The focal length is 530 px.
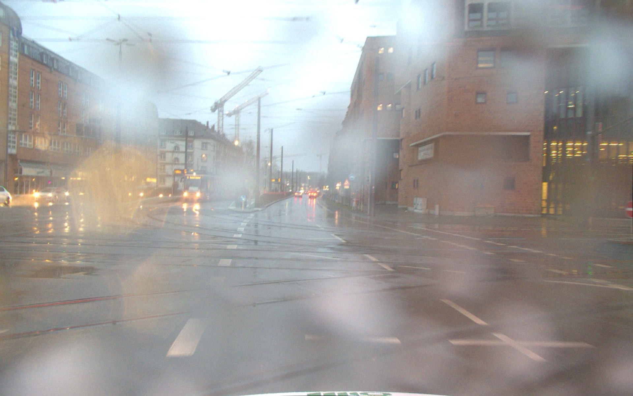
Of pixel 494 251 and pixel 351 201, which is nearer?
pixel 494 251

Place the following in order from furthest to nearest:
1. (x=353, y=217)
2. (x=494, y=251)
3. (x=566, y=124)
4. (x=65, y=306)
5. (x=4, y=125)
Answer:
(x=4, y=125) → (x=353, y=217) → (x=566, y=124) → (x=494, y=251) → (x=65, y=306)

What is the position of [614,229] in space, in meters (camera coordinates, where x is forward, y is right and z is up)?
(19.40, 10.66, -1.20)

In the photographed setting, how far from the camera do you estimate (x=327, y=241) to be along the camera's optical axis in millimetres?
17233

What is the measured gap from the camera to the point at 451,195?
4401cm

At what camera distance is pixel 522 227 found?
4265 cm

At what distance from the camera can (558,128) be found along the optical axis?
42.1m

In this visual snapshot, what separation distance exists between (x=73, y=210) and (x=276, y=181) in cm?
1510

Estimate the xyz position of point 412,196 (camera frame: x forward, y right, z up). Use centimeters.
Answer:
(5438, 931, -21)

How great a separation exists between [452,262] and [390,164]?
61.6m

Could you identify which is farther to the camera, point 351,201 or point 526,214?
point 351,201

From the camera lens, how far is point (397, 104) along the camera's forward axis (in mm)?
69662

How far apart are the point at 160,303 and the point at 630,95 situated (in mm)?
41067

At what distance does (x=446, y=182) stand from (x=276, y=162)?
1517 centimetres

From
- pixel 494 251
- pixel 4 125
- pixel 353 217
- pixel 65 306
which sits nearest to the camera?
pixel 65 306

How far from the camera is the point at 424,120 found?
50.6 m

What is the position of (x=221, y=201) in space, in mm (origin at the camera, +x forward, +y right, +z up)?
(36552, -6894, -458)

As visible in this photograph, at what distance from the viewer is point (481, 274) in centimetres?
1088

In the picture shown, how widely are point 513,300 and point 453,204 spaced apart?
1448 inches

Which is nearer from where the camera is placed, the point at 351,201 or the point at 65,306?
the point at 65,306

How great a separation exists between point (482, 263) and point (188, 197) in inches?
1950

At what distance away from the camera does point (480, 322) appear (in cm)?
667

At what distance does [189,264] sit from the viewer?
1133cm
